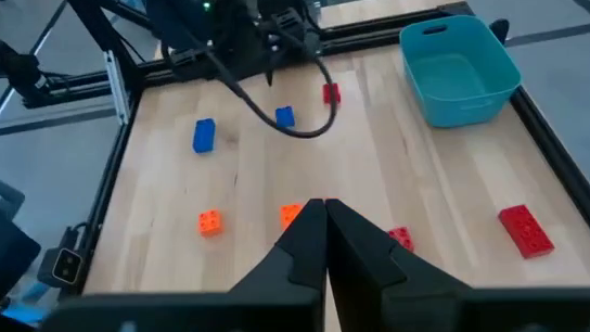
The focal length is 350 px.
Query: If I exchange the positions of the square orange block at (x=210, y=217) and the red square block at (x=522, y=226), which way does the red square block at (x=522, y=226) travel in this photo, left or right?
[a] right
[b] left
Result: b
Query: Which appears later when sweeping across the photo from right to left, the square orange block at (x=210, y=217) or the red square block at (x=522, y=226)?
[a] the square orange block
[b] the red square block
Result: a
